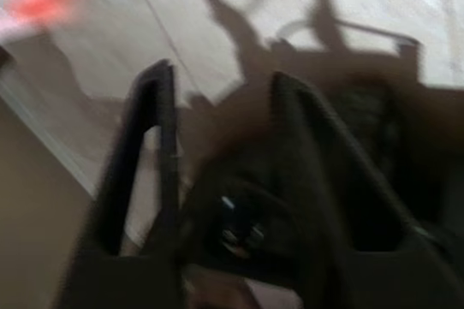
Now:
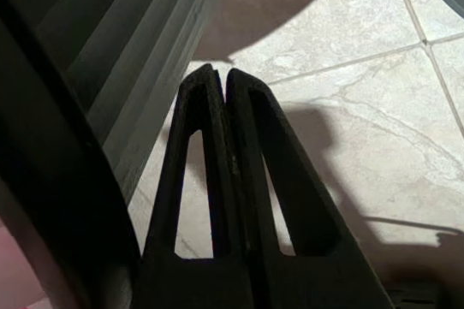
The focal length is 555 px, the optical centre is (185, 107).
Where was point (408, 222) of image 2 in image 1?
[374, 29]
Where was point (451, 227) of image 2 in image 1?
[409, 36]
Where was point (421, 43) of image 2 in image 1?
out of view
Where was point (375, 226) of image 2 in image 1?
[344, 31]
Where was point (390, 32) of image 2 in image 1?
out of view
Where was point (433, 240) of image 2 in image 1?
[393, 49]
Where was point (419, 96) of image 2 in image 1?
out of view
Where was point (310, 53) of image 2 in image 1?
out of view
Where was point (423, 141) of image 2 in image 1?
out of view
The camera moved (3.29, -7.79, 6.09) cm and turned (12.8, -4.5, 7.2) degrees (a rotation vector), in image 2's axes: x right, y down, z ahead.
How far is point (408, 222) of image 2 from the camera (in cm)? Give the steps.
In image 1: (374, 29)
Lens distortion: small
Corrected for the turn = (374, 29) rotated by (-12.8, 4.5, -7.2) degrees = (418, 127)
Parallax in y = 127 - 222 = -95 px
Pixels from centre = 127 - 107 = 20 px
Depth = (focal length * move down - pixels from centre * move ahead) / parallax = (555 * (-7.79) - 20 * 6.09) / (-95) = (-4323.45 - 121.8) / (-95) = -4445.25 / (-95) = 46.8 cm
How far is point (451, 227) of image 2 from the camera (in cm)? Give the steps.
In image 1: (409, 36)
Lens distortion: small
Corrected for the turn = (409, 36) rotated by (-12.8, 4.5, -7.2) degrees = (456, 129)
Parallax in y = 129 - 227 = -98 px
Pixels from centre = 129 - 107 = 22 px
Depth = (focal length * move down - pixels from centre * move ahead) / parallax = (555 * (-7.79) - 22 * 6.09) / (-98) = (-4323.45 - 133.98) / (-98) = -4457.43 / (-98) = 45.5 cm
